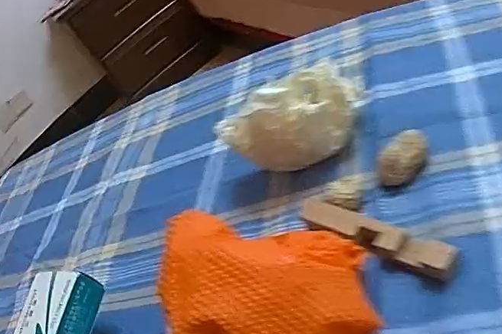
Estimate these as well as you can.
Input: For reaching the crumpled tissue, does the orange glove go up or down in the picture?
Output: up
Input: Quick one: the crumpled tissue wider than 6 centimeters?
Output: No.
